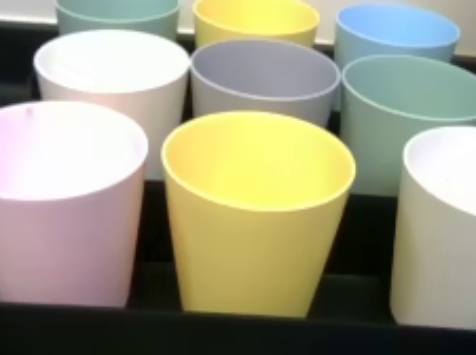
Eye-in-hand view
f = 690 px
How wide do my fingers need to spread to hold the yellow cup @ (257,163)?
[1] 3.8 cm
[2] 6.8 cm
2
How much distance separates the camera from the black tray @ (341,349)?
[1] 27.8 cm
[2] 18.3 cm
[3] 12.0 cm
1
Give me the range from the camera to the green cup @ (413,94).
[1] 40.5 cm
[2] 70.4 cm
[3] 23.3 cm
1
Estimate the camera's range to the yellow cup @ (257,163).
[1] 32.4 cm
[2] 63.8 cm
1
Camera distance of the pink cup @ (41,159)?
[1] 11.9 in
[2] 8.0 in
1
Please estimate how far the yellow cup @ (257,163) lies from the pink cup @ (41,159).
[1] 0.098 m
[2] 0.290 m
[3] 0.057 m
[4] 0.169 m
1
